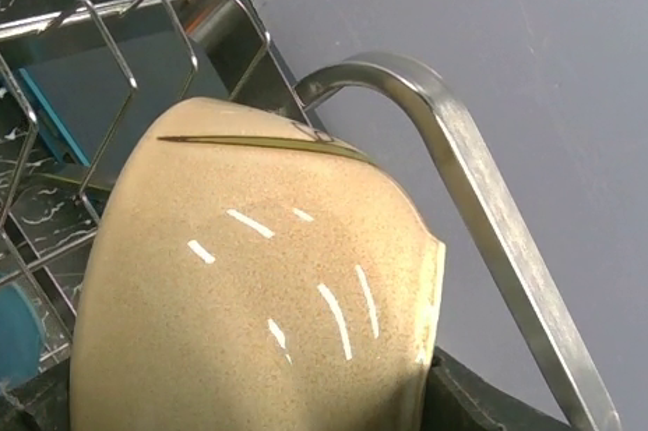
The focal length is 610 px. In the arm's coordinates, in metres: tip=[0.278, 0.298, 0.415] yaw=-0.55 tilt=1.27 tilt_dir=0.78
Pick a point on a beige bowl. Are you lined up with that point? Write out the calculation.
Beige bowl: at (260, 301)
Spot straight below the gripper: (261, 352)
Offset right in the image ~ -0.026 m
Offset up in the image ~ -0.001 m
Image right, in the arm's axes = (cos(yaw), sin(yaw)) = (cos(-0.55), sin(-0.55)) = (0.853, -0.523)
Image up, in the arm's axes = (-sin(yaw), cos(yaw)) = (0.523, 0.853)
Move = offset right * image right + offset up * image up = -0.026 * (0.853, -0.523) + (-0.001) * (0.523, 0.853) = (-0.023, 0.013) m
New position = tip + move = (0.278, 0.298) + (-0.023, 0.013) = (0.255, 0.311) m
Distance to move = sqrt((-0.023)**2 + 0.013**2) = 0.026 m
Lined up (within 0.02 m)? 0.026 >= 0.02, so no
